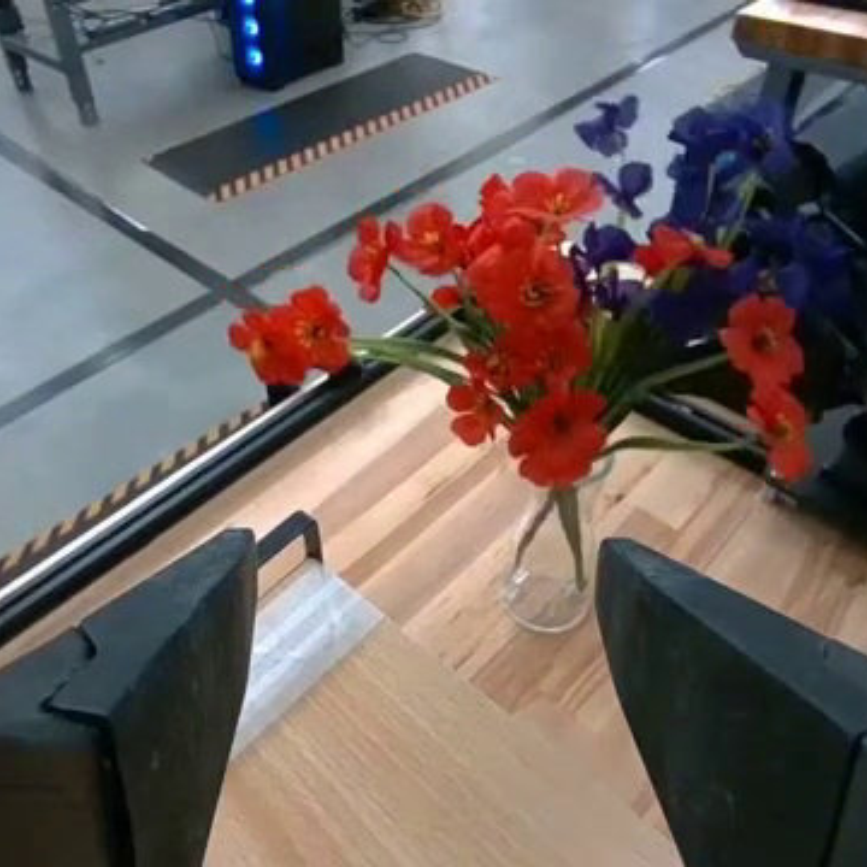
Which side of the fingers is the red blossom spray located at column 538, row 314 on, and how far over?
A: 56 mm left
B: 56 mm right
B: 56 mm right
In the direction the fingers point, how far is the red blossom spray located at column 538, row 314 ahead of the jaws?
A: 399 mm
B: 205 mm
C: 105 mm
B: 205 mm
